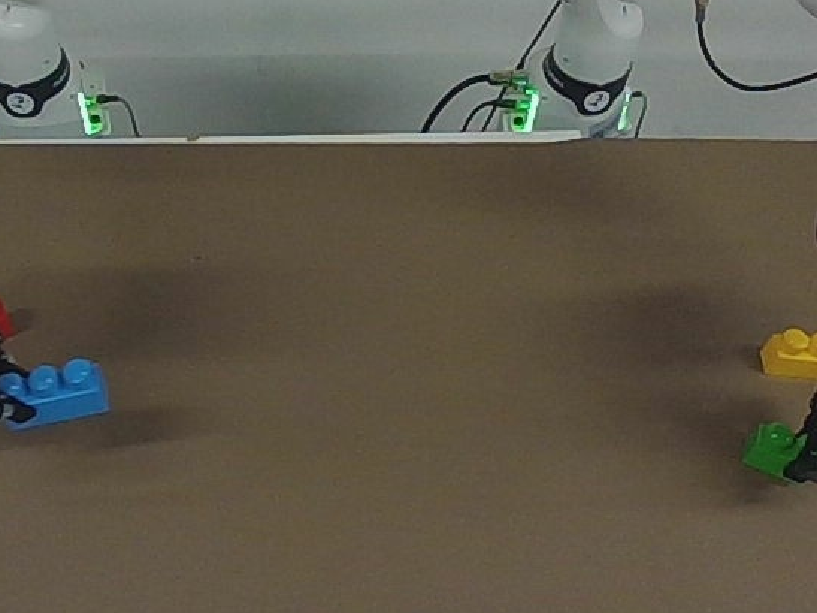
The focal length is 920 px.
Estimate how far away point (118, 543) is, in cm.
91.4
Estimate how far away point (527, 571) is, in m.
0.903
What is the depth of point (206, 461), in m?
0.966
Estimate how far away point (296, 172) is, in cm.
121.1
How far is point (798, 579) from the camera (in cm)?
90.1
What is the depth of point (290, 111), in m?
2.031
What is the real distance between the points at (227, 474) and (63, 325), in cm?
27.4
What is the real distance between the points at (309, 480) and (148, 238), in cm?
38.5
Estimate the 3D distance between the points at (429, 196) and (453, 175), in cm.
5.2
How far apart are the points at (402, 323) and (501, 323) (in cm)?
11.6
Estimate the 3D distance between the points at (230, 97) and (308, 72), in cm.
18.3
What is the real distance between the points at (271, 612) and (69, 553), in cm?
20.8
